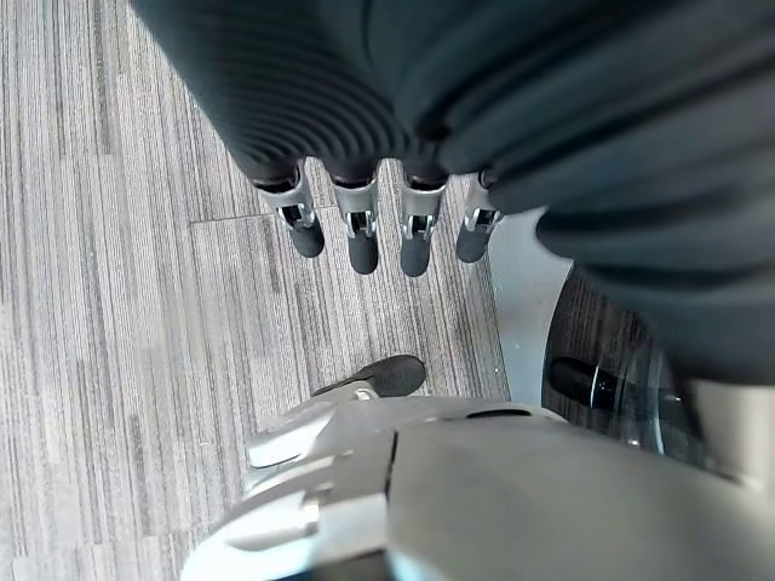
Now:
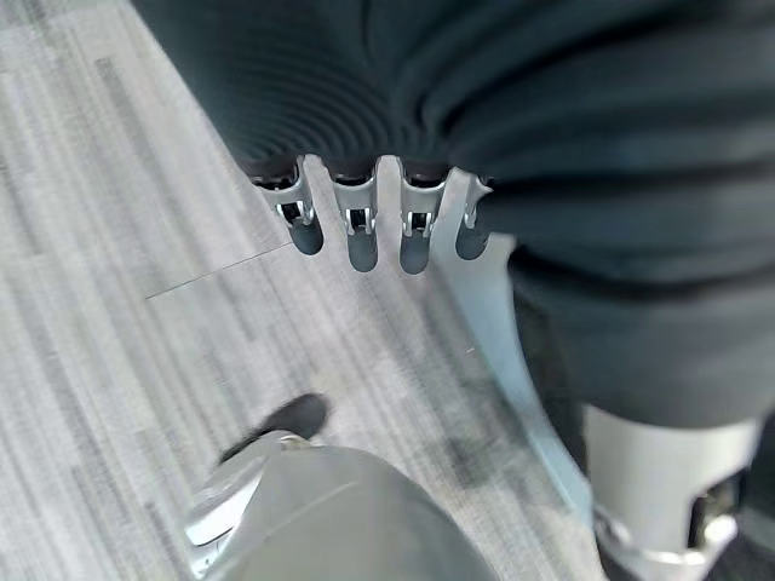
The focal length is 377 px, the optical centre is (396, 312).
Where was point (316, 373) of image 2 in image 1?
[327, 343]
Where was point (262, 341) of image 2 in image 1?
[285, 295]
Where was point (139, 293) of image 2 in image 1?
[186, 215]
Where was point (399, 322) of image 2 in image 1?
[426, 317]
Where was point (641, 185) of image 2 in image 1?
on the gripper
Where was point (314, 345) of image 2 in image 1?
[333, 315]
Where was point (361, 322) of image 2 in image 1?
[387, 305]
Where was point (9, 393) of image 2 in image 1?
[44, 276]
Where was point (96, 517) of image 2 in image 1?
[86, 414]
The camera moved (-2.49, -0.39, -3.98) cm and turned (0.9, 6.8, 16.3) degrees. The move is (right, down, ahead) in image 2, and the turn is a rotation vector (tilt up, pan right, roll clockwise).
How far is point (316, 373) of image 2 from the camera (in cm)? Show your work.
In image 1: (327, 343)
Lens distortion: small
With the camera's turn undone = (327, 343) rotated by (-0.9, -6.8, -16.3) degrees = (293, 375)
Parallax in x = 293 - 316 = -23 px
Pixels from centre = 293 - 396 = -103 px
Depth = (focal length × move right - pixels from centre × move ahead) / parallax = (377 × (-2.49) - (-103) × (-3.98)) / (-23) = (-938.73 - 409.94) / (-23) = -1348.67 / (-23) = 58.6 cm
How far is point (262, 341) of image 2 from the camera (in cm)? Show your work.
In image 1: (285, 295)
Lens distortion: small
With the camera's turn undone = (285, 295) rotated by (-0.9, -6.8, -16.3) degrees = (235, 340)
Parallax in x = 235 - 262 = -27 px
Pixels from centre = 235 - 396 = -161 px
Depth = (focal length × move right - pixels from centre × move ahead) / parallax = (377 × (-2.49) - (-161) × (-3.98)) / (-27) = (-938.73 - 640.78) / (-27) = -1579.51 / (-27) = 58.5 cm
